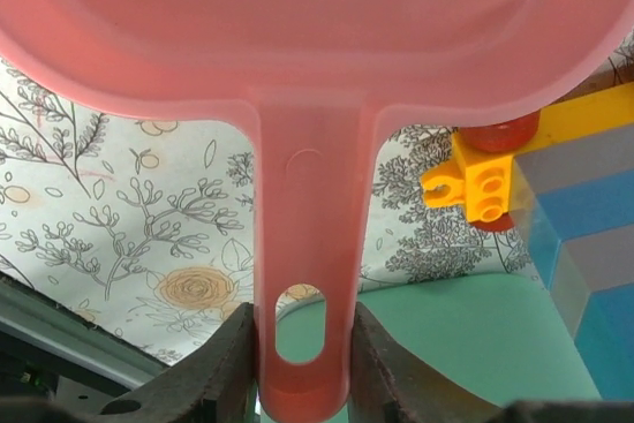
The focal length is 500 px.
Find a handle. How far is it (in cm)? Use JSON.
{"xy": [315, 143], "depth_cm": 10.4}
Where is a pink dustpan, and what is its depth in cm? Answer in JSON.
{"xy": [318, 54], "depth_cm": 10.8}
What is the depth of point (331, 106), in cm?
10.1
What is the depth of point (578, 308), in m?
0.15
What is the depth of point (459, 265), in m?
0.28
